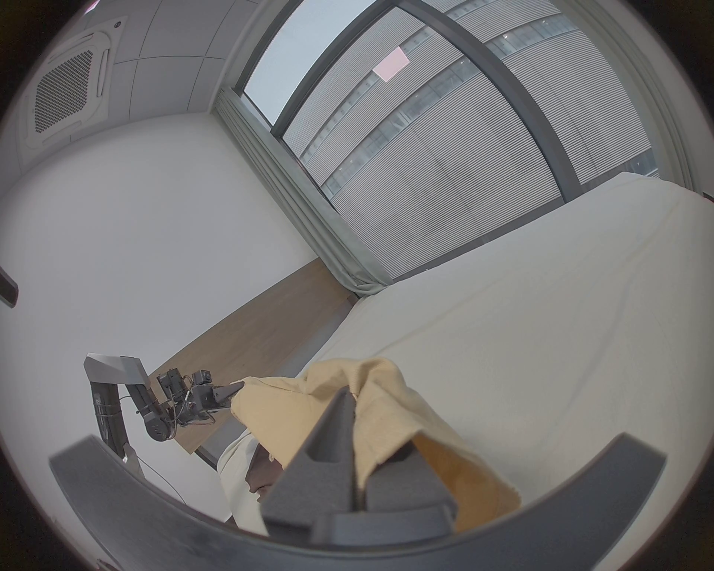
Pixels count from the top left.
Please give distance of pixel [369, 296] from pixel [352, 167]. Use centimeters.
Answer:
93.9
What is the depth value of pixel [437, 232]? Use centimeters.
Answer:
115.7
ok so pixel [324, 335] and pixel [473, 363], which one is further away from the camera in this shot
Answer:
pixel [324, 335]
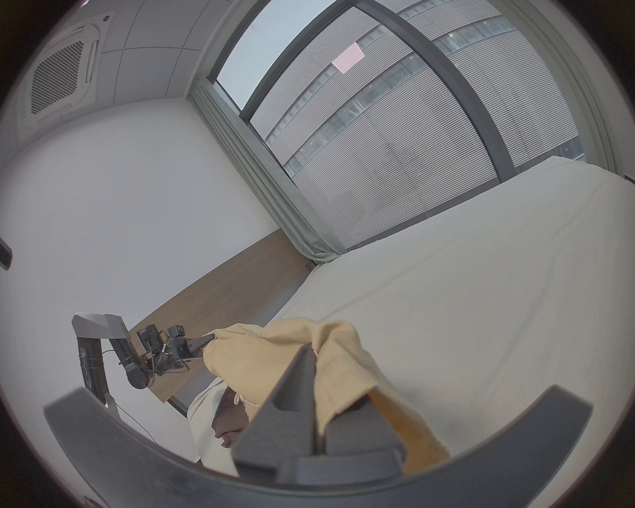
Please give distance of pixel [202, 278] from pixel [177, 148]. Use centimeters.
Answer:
119.2
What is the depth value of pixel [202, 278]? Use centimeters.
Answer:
93.2
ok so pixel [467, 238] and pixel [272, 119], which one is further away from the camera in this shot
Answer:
pixel [272, 119]
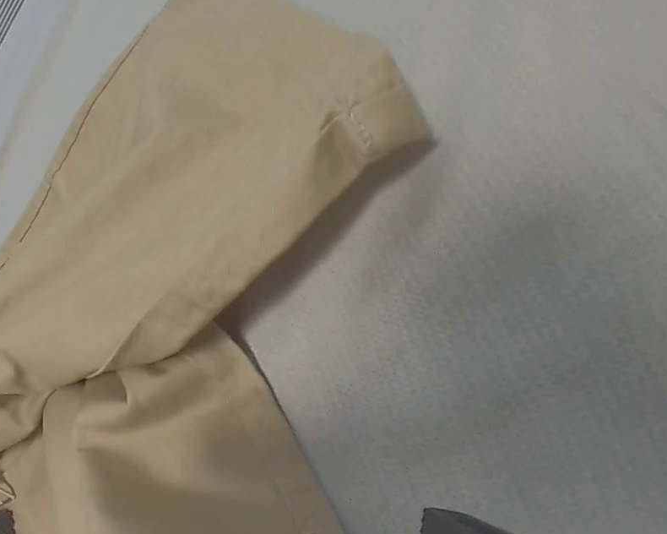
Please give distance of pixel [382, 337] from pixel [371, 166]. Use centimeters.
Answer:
5.3
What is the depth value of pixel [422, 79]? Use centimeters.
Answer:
13.6
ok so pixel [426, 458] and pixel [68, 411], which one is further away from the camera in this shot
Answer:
pixel [68, 411]
